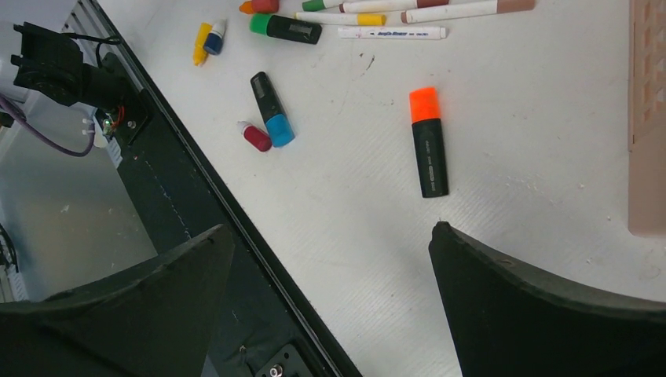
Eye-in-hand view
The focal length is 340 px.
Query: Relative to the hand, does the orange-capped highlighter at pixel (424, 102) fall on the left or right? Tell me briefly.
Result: It's right for the orange-capped highlighter at pixel (424, 102).
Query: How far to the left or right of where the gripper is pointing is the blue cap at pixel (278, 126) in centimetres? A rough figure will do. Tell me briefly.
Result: My estimate is 6 centimeters to the left.
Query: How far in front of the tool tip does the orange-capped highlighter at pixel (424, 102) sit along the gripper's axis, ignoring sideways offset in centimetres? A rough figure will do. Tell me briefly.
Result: About 19 centimeters along the axis.
